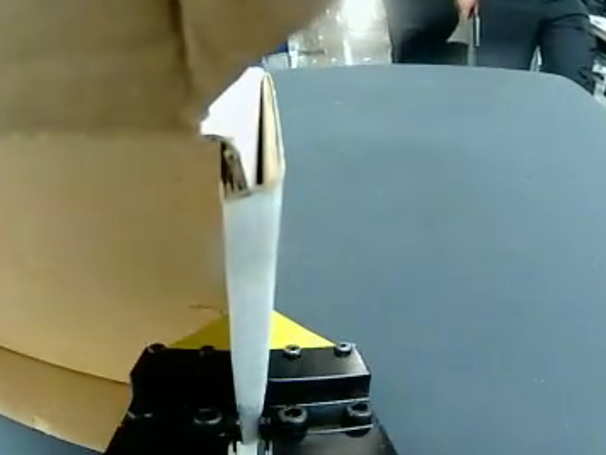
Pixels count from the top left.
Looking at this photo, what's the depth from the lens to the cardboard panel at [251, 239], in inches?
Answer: 2.3 inches.
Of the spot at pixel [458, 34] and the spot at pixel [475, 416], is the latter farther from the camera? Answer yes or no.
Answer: No.
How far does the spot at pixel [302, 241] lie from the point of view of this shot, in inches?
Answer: 9.7 inches.
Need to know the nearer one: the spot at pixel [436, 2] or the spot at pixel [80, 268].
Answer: The spot at pixel [80, 268].
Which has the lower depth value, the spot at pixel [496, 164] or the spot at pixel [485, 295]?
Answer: The spot at pixel [485, 295].
